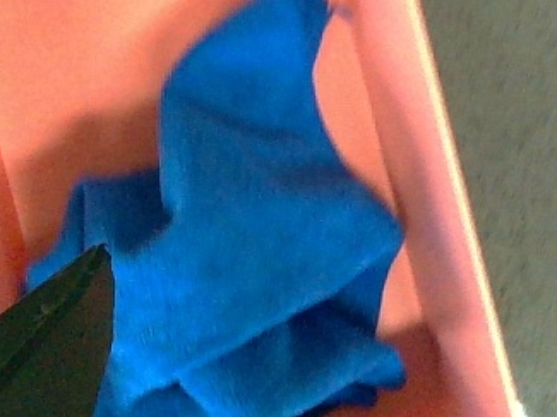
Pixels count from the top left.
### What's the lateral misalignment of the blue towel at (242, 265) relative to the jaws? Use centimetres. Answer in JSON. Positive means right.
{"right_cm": -4.7}

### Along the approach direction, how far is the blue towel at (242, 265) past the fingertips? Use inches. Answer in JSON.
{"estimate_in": 5.8}

